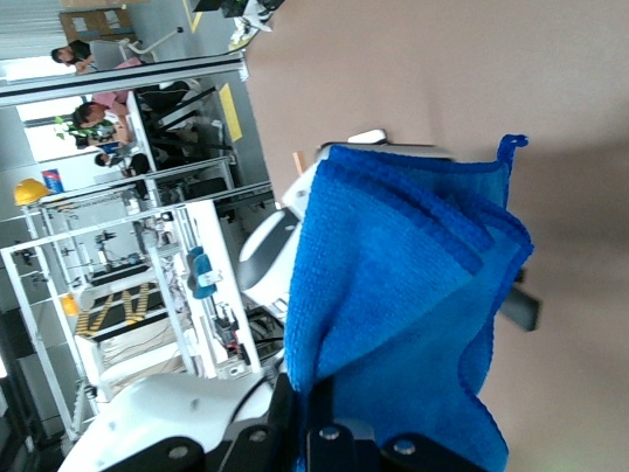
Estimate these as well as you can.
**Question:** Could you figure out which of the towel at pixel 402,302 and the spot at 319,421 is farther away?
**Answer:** The towel at pixel 402,302.

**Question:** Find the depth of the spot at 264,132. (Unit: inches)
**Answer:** 48.4 inches.

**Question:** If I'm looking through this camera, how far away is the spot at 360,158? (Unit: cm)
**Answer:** 14.5 centimeters.

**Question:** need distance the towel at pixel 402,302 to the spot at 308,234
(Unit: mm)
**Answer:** 38 millimeters.

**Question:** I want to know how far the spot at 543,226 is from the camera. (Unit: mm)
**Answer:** 526 millimeters.

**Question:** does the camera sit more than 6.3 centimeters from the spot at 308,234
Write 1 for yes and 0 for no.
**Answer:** 1

